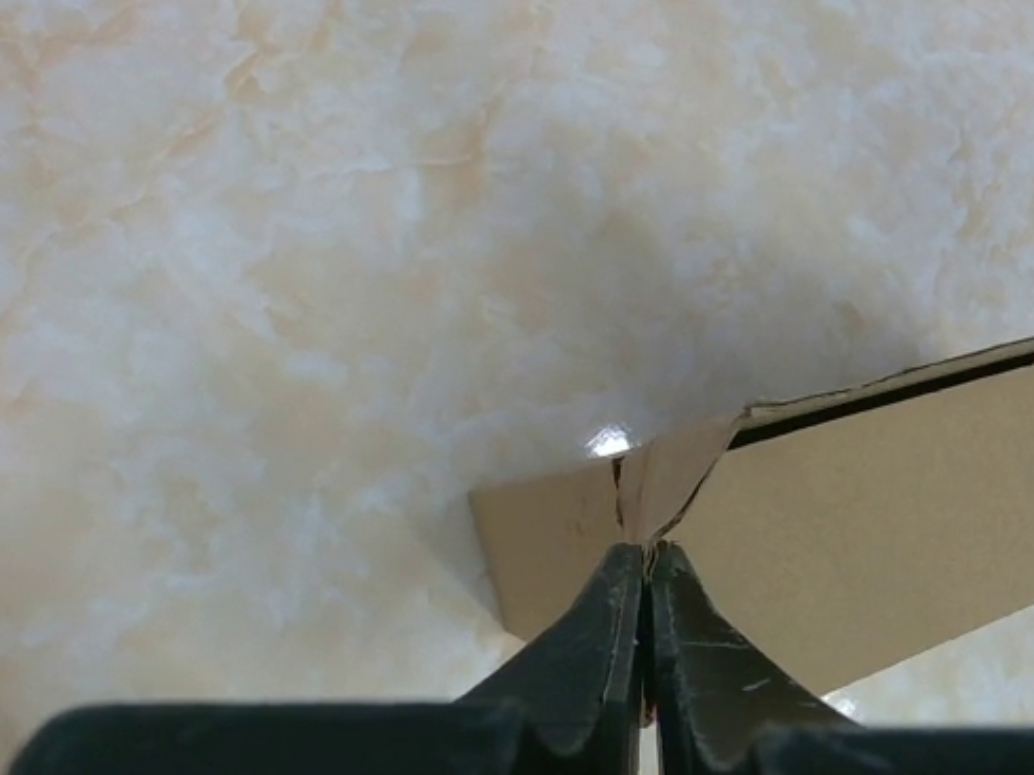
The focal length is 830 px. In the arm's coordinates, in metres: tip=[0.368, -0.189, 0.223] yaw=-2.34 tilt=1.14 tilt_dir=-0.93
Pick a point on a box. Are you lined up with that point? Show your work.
Box: pixel (868, 522)
Spot straight below the gripper: (495, 618)
Offset right in the picture ≈ 0.062 m
Offset up in the picture ≈ 0.015 m
Picture right, in the arm's axes = (cos(yaw), sin(yaw)) = (cos(-2.34), sin(-2.34)) = (-0.696, -0.718)
Picture up, in the arm's axes = (-sin(yaw), cos(yaw)) = (0.718, -0.696)
Move = offset right × picture right + offset up × picture up = 0.062 × (-0.696, -0.718) + 0.015 × (0.718, -0.696) = (-0.032, -0.055) m
Goal = tip + move = (0.368, -0.189) + (-0.032, -0.055) = (0.336, -0.244) m
Length of the move = √((-0.032)² + (-0.055)²) = 0.064 m
Lined up (within 0.02 m)? 0.064 ≥ 0.02, so no
